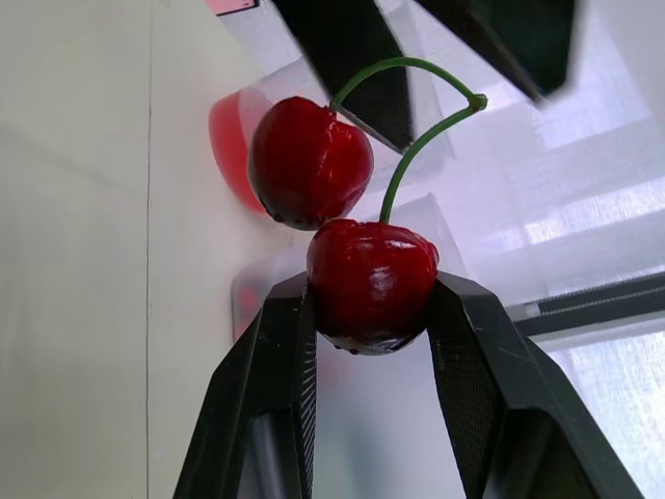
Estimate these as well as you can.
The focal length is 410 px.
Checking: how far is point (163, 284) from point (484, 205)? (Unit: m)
About 0.618 m apart.
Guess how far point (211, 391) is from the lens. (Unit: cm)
6.2 cm or so.
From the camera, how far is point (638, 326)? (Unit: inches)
The camera is 26.8 in from point (638, 326).
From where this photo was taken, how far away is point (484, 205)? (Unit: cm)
77.0 cm or so.
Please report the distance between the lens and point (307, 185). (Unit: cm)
Its depth is about 9.4 cm.
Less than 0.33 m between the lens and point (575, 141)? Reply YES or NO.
NO.
